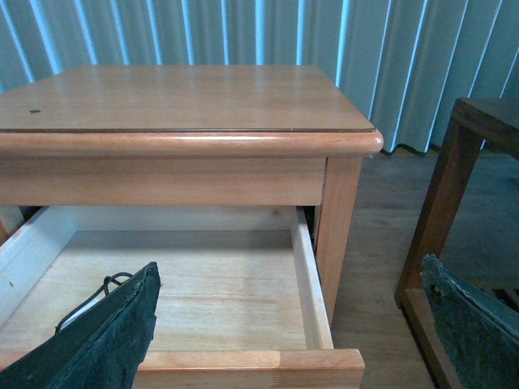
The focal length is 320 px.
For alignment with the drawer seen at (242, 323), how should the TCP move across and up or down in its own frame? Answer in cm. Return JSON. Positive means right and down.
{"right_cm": -2.9, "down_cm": 23.5}
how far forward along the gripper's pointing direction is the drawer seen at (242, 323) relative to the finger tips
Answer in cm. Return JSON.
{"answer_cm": 16.8}
